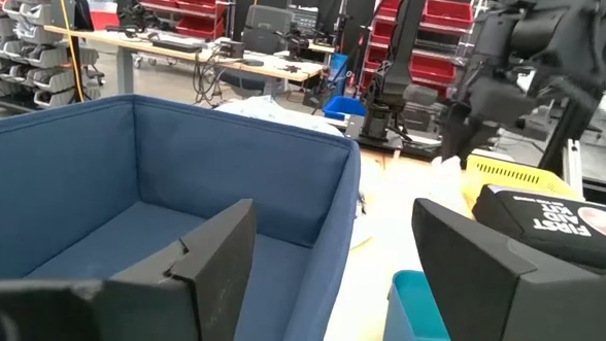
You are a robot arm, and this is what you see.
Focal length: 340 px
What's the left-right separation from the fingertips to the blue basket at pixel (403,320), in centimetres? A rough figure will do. right: 6 centimetres
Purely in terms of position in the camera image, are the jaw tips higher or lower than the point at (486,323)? higher
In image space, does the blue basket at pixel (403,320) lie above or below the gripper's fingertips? below
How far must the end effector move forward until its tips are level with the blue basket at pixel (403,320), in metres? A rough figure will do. 0.08 metres
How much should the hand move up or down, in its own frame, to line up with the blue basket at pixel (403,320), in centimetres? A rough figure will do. down: 13 centimetres
